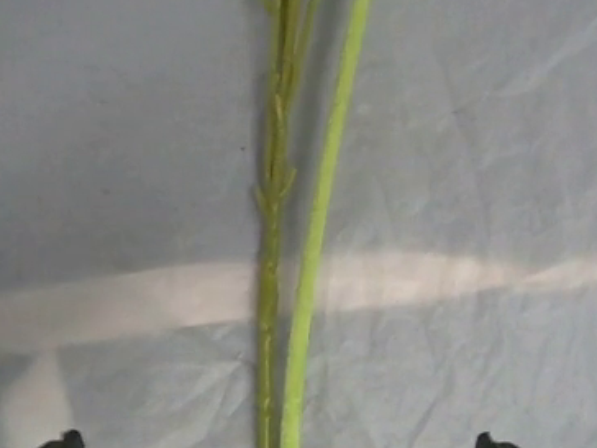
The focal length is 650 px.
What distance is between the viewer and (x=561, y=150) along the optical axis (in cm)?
25.2

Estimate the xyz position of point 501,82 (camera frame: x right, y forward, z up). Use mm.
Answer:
(79, 257, 55)

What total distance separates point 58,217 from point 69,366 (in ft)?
0.181

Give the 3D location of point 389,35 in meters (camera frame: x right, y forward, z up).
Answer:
(0.036, 0.259, 0.074)

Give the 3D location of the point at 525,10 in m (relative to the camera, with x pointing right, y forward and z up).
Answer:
(0.091, 0.263, 0.085)

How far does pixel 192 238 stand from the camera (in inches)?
9.43

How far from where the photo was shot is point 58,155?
0.241m

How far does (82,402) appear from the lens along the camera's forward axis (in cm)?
22.7

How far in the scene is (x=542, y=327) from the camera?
24.0 cm

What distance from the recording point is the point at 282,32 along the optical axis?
255mm

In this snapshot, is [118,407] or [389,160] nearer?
[118,407]

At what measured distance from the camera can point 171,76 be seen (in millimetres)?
250

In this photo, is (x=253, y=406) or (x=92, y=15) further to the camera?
(x=92, y=15)

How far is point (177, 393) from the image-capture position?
23.0 cm

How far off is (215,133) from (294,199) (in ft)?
0.129

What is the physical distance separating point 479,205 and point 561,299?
0.046 meters

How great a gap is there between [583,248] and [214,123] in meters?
0.148

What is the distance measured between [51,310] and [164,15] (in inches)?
4.79

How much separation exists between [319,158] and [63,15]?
0.114 meters

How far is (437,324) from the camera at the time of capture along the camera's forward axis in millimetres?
239

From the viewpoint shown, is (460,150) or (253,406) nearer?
(253,406)
